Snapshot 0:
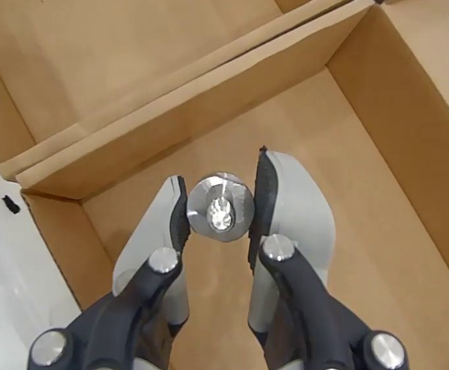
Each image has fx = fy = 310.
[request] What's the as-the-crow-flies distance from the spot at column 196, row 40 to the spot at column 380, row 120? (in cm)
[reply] 14.2 cm.
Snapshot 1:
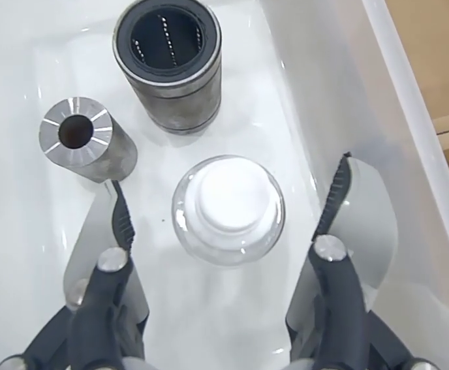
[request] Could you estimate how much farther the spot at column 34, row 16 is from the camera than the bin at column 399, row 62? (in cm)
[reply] 8.5 cm.
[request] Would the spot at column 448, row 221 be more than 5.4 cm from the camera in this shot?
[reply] Yes.
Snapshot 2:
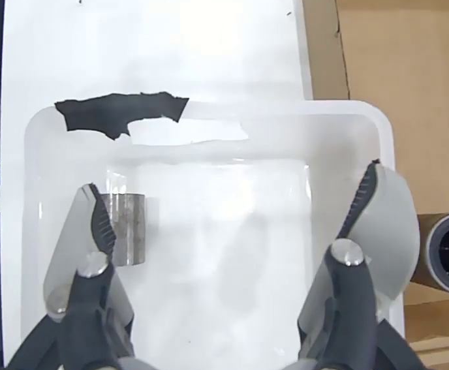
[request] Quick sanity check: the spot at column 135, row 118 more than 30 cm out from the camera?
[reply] No.
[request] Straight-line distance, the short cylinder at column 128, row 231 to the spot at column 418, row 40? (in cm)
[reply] 30.3 cm.
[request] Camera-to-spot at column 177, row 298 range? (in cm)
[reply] 24.9 cm.
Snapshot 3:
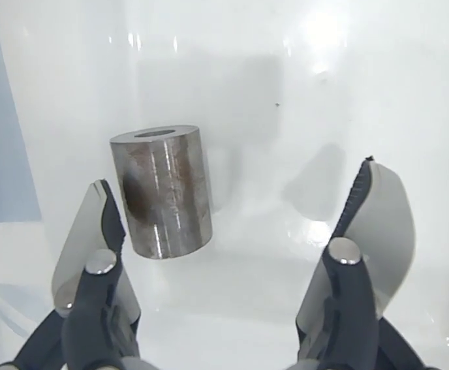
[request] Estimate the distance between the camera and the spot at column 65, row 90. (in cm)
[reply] 15.4 cm.
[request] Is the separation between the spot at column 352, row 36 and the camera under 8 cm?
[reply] No.
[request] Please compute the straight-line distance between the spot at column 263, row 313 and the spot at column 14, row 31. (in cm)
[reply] 19.5 cm.
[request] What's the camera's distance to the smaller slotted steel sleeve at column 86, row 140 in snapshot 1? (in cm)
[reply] 16.6 cm.
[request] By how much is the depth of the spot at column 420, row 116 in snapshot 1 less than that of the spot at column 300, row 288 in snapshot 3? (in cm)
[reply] 5.7 cm.
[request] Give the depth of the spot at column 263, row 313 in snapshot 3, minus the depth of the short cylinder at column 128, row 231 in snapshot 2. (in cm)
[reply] -4.3 cm.
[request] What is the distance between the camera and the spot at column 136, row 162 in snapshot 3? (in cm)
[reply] 11.5 cm.
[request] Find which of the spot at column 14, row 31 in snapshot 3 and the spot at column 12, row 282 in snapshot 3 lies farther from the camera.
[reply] The spot at column 12, row 282 in snapshot 3.
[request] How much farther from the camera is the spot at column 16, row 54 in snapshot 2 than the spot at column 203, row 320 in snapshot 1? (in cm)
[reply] 7.3 cm.
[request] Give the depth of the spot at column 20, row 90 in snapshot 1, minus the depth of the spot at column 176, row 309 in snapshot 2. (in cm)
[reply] -3.7 cm.
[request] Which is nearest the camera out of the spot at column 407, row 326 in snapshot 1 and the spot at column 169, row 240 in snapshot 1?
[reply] The spot at column 407, row 326 in snapshot 1.
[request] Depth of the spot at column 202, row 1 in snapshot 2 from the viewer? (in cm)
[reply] 27.4 cm.
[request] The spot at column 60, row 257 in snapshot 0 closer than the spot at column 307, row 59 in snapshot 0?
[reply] Yes.
